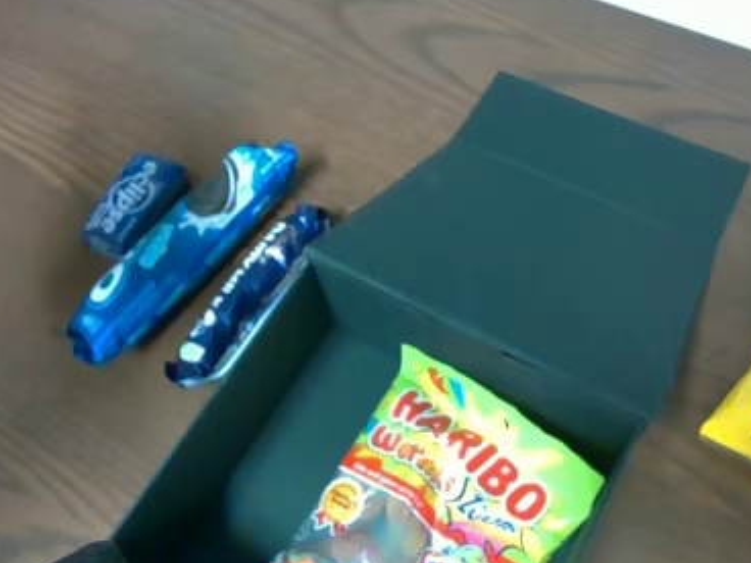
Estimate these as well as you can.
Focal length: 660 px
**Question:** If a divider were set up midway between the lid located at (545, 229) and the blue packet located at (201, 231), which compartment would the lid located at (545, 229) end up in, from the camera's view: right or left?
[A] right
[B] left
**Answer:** A

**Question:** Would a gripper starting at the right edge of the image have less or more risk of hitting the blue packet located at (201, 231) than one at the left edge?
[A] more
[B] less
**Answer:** B

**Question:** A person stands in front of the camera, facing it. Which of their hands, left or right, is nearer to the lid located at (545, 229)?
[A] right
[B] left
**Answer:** B

